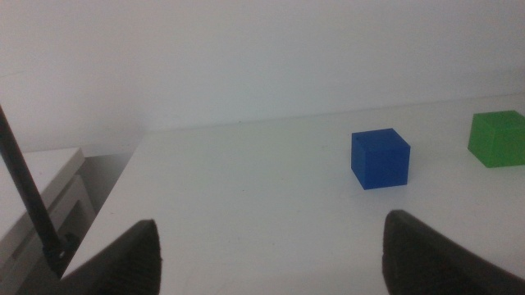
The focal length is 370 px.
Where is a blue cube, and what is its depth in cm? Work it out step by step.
Position in the image: (380, 159)
Endpoints: (377, 129), (384, 187)
Apparent size = √((384 − 377)² + (187 − 129)²) = 58 px
Physical size ≈ 7.1 cm
Distance from the camera = focal length × physical size / apparent size = 370 × 7.1 / 58 = 45.3 cm
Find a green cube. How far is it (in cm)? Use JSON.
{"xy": [497, 138], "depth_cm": 43.8}
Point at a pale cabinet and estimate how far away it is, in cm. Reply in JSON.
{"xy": [59, 174], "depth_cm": 55.6}
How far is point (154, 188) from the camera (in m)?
0.495
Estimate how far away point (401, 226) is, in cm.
10.4
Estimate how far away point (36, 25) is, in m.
0.570
